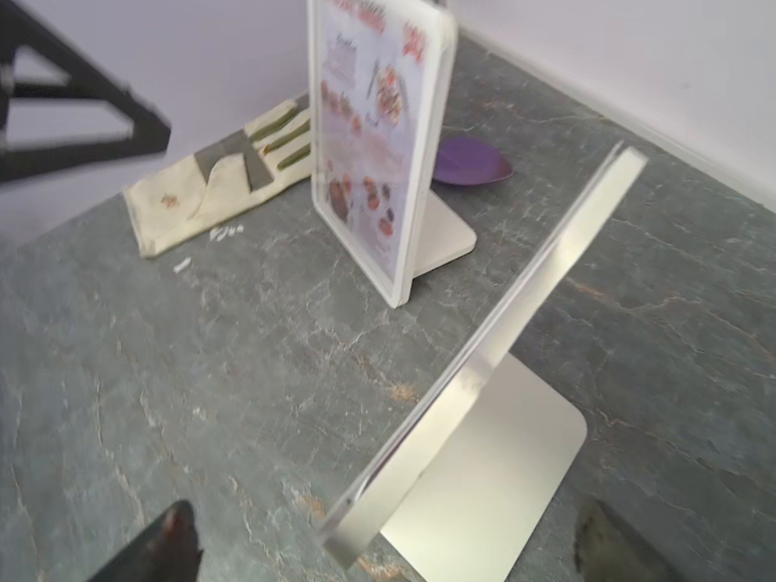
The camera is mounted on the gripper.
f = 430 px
Q1. If the camera may only move in a straight line, which of the purple trowel or the DIM SUM INN menu is the longer trip to bump?
A1. the purple trowel

Q2. If someone wants to set a spoon beside the purple trowel on the side opposite the gripper, which side, left or right, in the camera's view should they use?
A2. right

Q3. If the gripper always grabs whichever remaining object is closest to the camera, would it grab the purple trowel earlier than the DIM SUM INN menu?
A3. no

